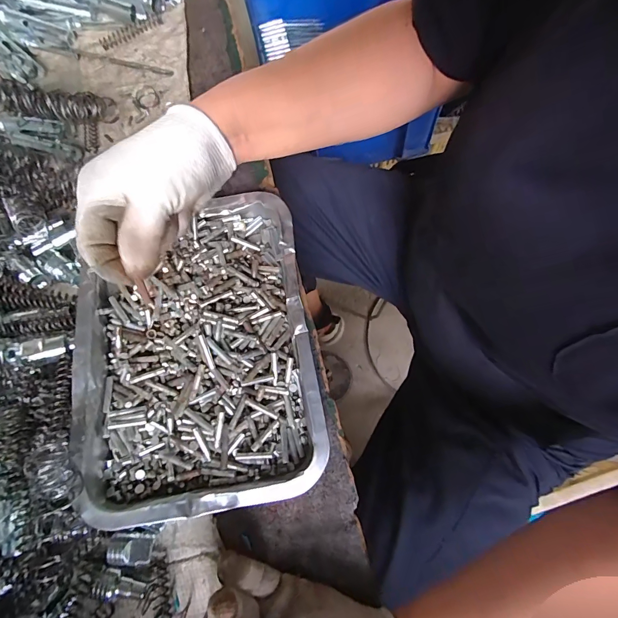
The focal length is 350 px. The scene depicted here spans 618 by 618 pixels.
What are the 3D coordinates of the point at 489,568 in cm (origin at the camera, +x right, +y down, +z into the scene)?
(12.8, 18.4, 25.0)

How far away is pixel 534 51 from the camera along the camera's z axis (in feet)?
0.70

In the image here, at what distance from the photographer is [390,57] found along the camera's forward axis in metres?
0.28

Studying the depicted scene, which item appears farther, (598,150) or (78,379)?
(78,379)

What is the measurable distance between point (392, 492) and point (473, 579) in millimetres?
122

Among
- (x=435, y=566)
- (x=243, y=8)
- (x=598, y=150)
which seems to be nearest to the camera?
(x=598, y=150)

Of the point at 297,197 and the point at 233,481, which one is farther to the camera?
the point at 297,197

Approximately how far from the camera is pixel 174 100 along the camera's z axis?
1.267 feet

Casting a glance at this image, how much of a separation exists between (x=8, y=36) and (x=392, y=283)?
0.55 metres

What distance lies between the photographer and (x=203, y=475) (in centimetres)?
26.5

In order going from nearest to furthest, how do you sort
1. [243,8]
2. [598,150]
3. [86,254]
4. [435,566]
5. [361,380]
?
[598,150] < [86,254] < [435,566] < [361,380] < [243,8]

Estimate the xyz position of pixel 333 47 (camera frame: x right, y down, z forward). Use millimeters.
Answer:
(19, -202, 273)

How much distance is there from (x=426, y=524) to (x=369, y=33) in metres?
0.44

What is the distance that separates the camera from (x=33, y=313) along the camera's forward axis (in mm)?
305

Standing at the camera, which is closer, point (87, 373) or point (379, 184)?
point (87, 373)

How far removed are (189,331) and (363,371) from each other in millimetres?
645

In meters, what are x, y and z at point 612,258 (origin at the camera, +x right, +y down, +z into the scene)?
(0.155, -0.026, 0.181)

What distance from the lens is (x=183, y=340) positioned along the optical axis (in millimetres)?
281

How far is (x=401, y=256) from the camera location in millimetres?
506

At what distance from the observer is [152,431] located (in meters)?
0.27

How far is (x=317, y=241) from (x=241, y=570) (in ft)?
1.25

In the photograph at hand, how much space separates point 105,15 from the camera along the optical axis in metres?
0.42

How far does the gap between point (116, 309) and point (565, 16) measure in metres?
0.35
